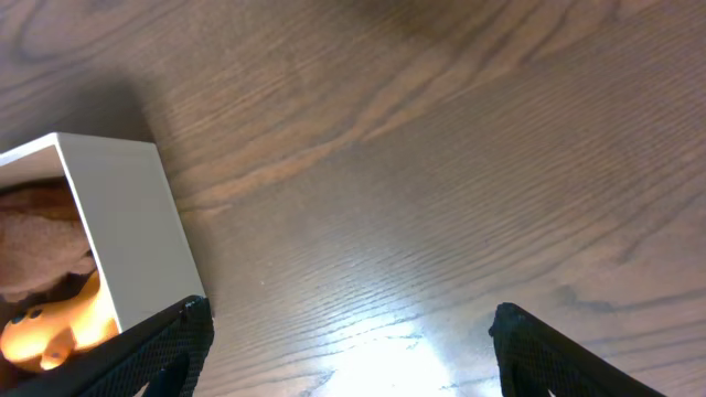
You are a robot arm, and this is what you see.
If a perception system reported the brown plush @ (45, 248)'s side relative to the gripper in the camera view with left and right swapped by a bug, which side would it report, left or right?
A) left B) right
B) right
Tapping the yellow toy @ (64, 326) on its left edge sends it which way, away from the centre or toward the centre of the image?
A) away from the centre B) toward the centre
B) toward the centre
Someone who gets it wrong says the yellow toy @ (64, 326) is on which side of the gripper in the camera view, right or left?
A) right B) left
A) right
